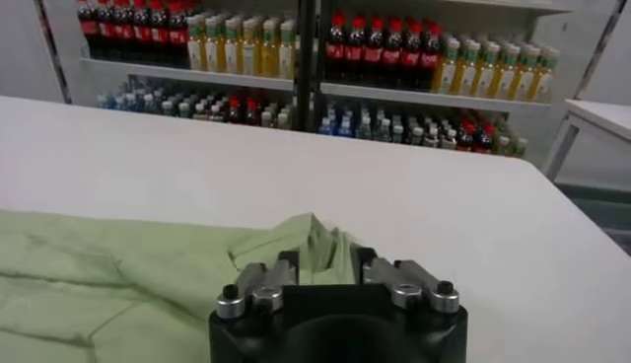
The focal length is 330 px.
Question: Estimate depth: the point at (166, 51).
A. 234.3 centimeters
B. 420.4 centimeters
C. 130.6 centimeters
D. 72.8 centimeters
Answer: C. 130.6 centimeters

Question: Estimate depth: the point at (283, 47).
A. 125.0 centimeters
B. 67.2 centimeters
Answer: A. 125.0 centimeters

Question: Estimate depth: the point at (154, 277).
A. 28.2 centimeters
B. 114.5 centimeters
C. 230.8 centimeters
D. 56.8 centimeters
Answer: A. 28.2 centimeters

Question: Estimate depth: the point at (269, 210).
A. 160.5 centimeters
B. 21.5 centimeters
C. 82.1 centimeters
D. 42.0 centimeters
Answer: D. 42.0 centimeters

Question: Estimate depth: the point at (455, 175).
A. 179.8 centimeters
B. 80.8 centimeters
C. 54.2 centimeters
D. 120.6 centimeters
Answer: C. 54.2 centimeters

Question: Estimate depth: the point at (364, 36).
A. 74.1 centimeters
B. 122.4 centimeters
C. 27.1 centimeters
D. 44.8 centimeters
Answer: B. 122.4 centimeters

